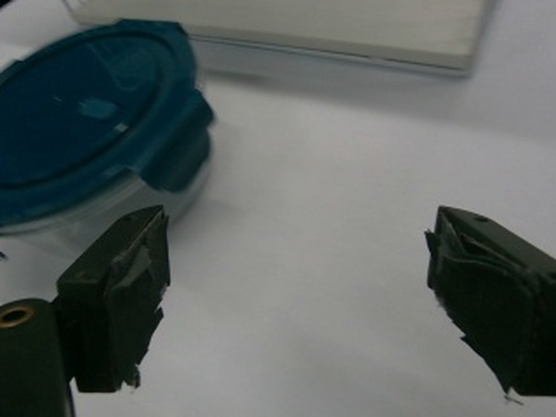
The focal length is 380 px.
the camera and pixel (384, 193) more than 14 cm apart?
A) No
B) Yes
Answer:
B) Yes
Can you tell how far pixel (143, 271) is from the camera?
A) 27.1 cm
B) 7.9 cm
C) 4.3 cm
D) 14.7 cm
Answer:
B) 7.9 cm
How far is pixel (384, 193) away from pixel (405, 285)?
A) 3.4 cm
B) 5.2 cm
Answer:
B) 5.2 cm
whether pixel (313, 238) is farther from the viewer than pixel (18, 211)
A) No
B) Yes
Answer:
B) Yes
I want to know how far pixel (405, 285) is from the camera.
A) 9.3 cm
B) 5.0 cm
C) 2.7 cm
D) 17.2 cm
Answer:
D) 17.2 cm
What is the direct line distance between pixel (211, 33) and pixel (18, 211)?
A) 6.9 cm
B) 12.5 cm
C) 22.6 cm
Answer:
C) 22.6 cm
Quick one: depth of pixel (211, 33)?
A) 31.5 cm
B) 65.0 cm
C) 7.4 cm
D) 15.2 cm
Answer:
A) 31.5 cm
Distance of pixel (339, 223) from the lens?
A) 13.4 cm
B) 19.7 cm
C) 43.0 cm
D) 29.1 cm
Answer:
B) 19.7 cm
